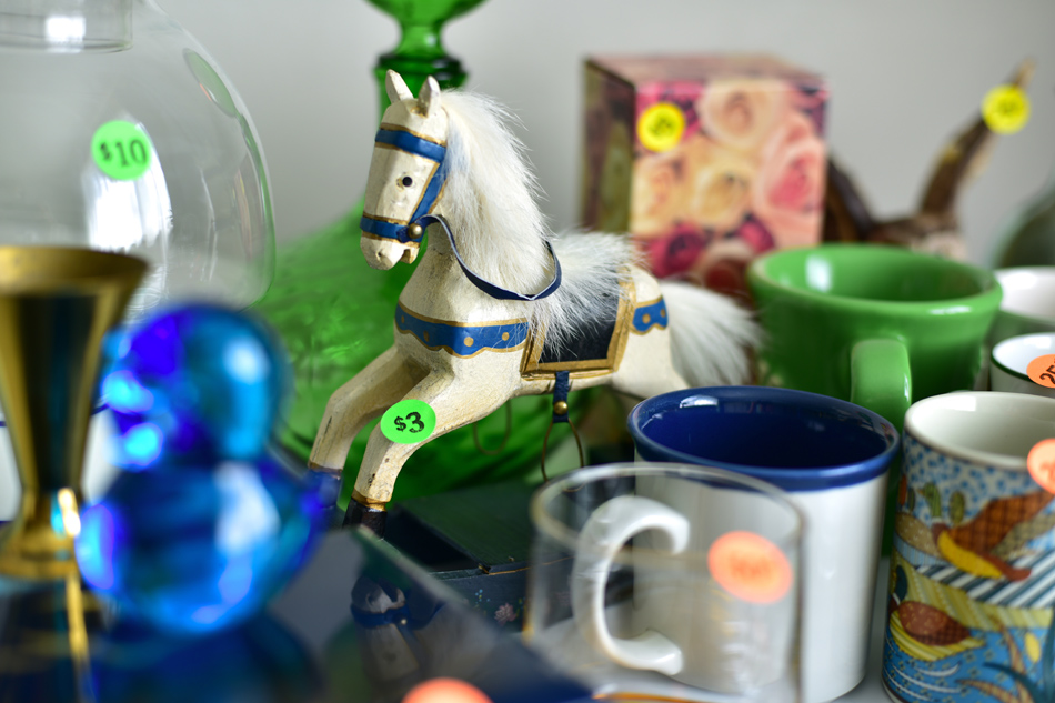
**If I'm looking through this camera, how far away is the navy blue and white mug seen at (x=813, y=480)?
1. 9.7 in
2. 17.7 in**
2

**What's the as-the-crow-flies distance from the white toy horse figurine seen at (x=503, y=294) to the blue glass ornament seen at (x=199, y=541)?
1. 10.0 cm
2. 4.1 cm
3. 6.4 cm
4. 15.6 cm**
4

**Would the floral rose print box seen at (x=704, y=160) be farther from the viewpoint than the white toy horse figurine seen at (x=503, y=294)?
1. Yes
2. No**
1

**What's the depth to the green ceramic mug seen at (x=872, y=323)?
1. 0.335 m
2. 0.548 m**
2

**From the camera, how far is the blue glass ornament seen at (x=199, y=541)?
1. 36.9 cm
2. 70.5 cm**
1

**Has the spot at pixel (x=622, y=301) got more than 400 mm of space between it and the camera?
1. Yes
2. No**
1

